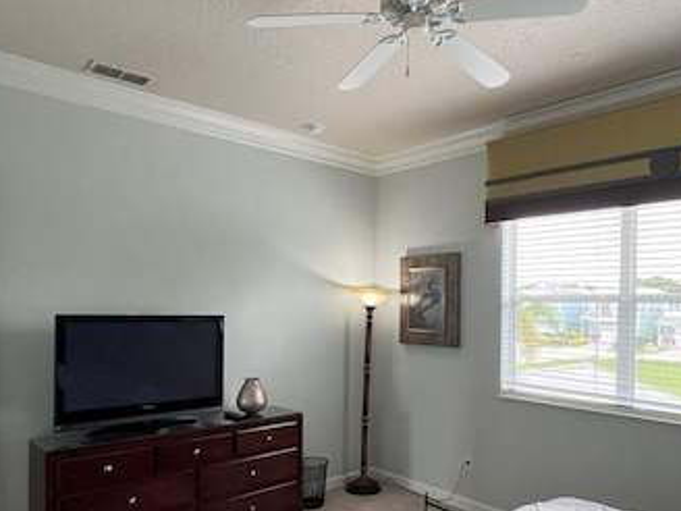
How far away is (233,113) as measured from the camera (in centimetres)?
388

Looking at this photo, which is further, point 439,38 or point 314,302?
point 314,302

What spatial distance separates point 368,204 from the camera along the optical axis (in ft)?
15.7

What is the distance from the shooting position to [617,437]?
2.94 meters

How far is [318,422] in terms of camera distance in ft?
14.3

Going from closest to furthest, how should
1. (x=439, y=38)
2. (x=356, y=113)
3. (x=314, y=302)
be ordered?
(x=439, y=38)
(x=356, y=113)
(x=314, y=302)

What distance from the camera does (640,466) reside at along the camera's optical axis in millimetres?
2807

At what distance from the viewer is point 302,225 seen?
172 inches

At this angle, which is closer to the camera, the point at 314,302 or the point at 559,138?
the point at 559,138

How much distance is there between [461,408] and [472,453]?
0.34m

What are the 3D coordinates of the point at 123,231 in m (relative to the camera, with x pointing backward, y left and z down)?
(-3.58, 1.29, -0.12)

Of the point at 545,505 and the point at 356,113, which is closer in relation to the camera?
the point at 545,505

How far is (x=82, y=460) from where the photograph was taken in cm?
286

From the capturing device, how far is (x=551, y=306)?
11.3 feet

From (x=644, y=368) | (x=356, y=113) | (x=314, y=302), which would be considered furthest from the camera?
(x=314, y=302)

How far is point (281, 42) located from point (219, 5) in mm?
360

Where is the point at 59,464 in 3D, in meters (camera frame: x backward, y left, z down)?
(-2.81, 1.37, 1.05)

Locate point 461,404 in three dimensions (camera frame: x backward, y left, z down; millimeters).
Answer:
(-3879, -918, 1114)

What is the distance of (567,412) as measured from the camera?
321 centimetres

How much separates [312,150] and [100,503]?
9.14 ft

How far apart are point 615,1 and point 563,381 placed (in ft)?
7.08

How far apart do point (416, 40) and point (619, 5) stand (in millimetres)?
905

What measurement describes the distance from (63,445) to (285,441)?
1.29 metres
